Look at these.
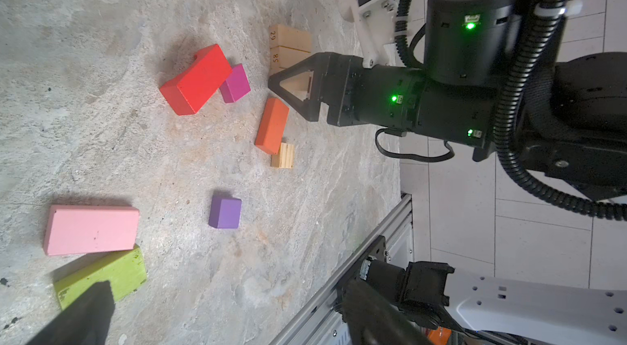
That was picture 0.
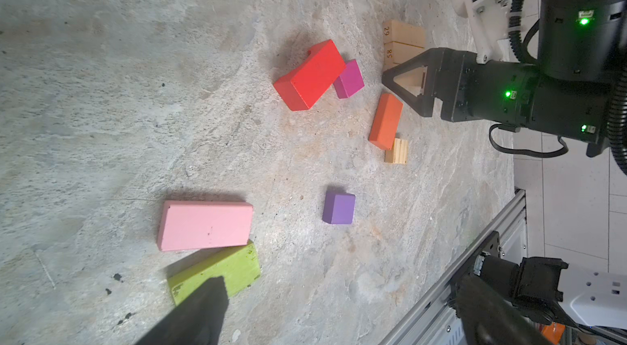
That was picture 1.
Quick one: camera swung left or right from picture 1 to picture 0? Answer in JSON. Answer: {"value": "right"}
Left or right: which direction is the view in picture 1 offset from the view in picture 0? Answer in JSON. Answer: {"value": "left"}
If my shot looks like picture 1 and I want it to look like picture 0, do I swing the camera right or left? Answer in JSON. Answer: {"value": "right"}
